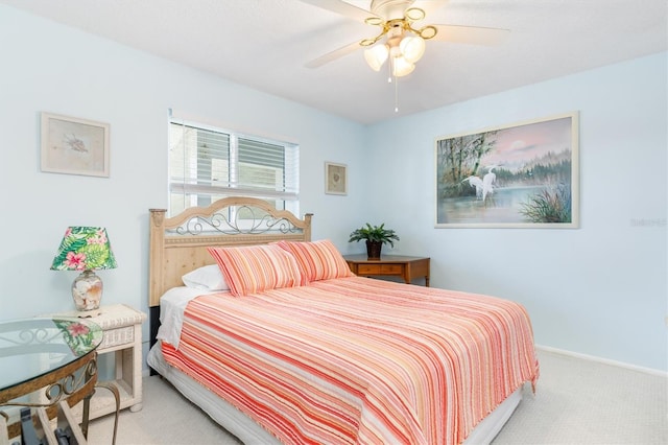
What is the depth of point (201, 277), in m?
2.64
